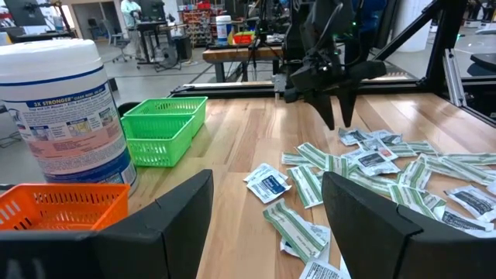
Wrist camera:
the green-and-white strip at column 284, row 219 length (inches): 3.4
